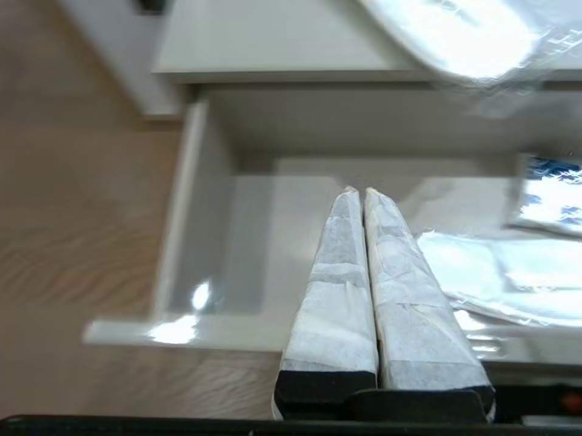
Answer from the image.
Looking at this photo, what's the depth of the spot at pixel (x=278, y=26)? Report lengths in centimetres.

44.2cm.

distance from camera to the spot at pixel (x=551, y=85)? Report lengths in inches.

16.0in.

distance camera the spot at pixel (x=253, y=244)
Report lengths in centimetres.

57.0cm.

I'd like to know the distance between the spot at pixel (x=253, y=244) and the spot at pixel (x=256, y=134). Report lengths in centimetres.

15.7cm.

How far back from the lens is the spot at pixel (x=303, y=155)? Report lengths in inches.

24.1in.

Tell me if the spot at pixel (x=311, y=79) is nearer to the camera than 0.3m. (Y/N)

N.

